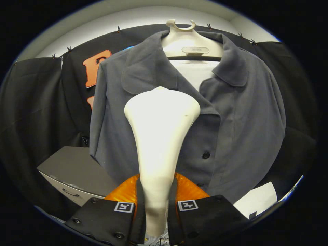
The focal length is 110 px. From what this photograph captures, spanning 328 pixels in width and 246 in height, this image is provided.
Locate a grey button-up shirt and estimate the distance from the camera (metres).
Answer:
(242, 112), 0.166 metres

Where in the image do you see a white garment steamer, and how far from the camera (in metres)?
[160, 130], 0.108 metres

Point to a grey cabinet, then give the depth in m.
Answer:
[78,170], 0.313 m

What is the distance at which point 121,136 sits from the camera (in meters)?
0.193

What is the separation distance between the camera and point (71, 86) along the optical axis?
2.541ft

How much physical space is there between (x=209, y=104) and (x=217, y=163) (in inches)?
5.27

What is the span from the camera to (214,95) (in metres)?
0.165

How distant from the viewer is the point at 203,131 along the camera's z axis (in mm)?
177

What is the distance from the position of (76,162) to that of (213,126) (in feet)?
1.807

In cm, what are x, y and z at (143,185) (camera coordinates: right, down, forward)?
(-1.9, 7.2, 9.5)

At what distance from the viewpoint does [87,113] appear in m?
0.905

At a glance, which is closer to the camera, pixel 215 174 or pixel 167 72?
pixel 167 72

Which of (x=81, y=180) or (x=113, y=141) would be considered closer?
(x=113, y=141)

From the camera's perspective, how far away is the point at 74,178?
26.7 cm

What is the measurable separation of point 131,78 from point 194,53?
12.4 centimetres

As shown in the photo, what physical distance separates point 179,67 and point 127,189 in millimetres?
206

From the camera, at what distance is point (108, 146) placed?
193 mm

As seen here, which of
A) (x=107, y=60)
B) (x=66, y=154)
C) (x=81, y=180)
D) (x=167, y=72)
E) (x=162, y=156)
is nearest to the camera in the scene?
(x=162, y=156)

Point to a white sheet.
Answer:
[257,201]

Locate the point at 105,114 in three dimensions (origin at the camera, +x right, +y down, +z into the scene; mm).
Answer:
(-114, -19, 197)

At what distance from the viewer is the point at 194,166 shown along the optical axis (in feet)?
0.652

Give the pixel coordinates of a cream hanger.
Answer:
(189, 43)
